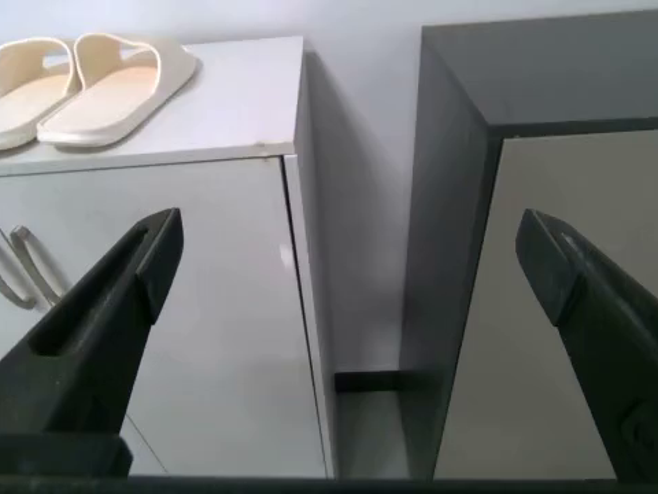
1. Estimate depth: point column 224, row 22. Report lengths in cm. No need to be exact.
Approximately 51 cm.
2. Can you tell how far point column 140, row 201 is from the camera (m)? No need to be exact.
Around 0.39 m.
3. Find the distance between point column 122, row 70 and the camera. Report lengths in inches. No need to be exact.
18 in.
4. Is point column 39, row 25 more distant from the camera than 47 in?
No.
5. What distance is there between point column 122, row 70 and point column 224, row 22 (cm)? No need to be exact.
Approximately 13 cm.
